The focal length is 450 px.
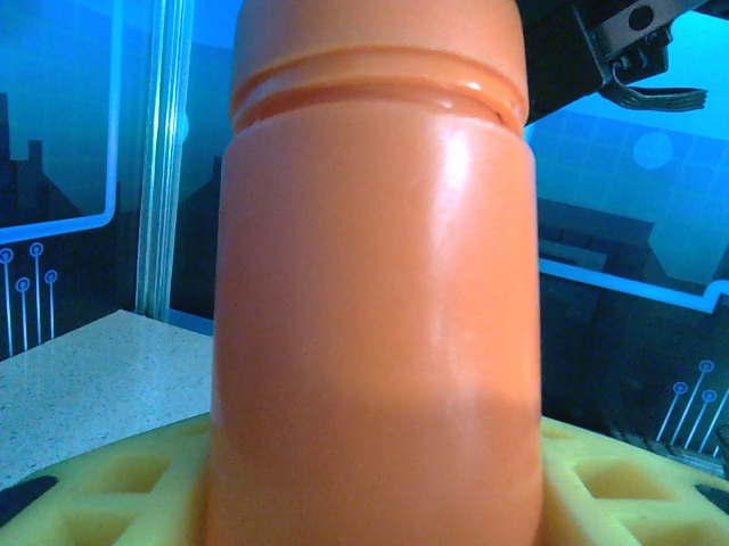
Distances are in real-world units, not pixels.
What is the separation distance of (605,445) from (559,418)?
2.106 ft

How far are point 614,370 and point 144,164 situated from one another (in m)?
0.730

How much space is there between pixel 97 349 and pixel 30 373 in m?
0.081

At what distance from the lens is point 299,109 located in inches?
2.11

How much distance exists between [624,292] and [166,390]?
0.587 meters

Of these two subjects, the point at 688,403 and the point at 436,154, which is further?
the point at 688,403

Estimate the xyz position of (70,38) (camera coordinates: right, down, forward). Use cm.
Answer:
(-32.9, -26.2, 49.1)

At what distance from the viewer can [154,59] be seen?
607mm

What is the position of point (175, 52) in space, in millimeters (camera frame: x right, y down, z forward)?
(-264, -307, 615)

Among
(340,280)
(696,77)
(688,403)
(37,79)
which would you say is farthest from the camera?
(688,403)

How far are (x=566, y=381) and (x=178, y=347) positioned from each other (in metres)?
0.544

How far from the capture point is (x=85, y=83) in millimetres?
523

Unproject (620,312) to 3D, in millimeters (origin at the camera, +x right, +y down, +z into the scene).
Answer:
(340, 53, 585)

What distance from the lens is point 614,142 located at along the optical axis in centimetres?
54.4

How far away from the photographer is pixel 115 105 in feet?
1.880

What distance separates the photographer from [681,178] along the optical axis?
53.7cm

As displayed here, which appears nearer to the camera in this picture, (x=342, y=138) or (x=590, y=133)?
(x=342, y=138)

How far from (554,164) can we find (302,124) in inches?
22.94

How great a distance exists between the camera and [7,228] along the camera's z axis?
18.76 inches

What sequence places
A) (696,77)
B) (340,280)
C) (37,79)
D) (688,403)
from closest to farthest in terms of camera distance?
(340,280) < (37,79) < (696,77) < (688,403)

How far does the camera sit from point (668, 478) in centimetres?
6.0

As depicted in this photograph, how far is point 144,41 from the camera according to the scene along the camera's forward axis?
1.940 ft

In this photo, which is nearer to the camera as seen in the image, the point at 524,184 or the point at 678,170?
the point at 524,184
